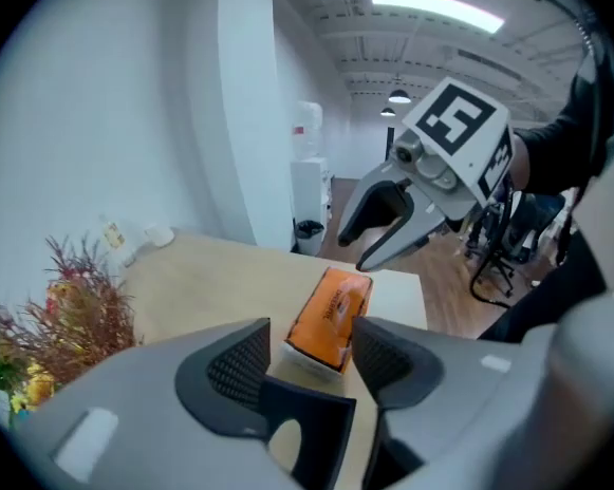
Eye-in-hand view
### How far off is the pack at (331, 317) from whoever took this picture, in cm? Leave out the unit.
20.2

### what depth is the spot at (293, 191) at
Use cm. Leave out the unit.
132.8

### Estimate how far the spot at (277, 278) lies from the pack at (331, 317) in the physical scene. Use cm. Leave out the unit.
18.9

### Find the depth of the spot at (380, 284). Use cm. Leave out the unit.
32.0

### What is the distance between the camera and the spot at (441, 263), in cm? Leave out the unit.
123.0

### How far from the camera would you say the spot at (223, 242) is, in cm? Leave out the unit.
49.4

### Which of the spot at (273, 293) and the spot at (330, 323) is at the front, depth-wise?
spot at (330, 323)

